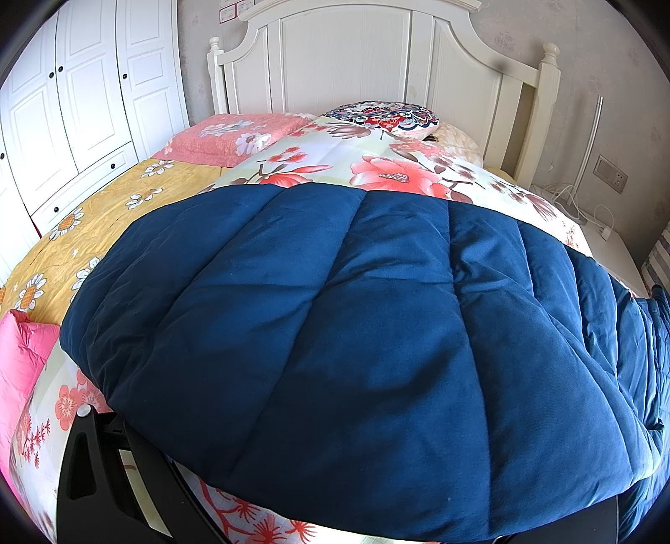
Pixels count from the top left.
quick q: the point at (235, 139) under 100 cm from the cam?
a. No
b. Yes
b. Yes
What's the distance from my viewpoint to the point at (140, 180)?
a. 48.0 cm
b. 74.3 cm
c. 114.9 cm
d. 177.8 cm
b. 74.3 cm
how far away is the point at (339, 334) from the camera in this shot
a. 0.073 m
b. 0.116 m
a. 0.073 m
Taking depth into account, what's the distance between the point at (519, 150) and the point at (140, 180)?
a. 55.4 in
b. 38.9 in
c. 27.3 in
a. 55.4 in
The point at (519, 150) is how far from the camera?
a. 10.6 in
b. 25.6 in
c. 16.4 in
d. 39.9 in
b. 25.6 in
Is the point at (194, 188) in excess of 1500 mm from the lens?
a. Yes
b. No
b. No
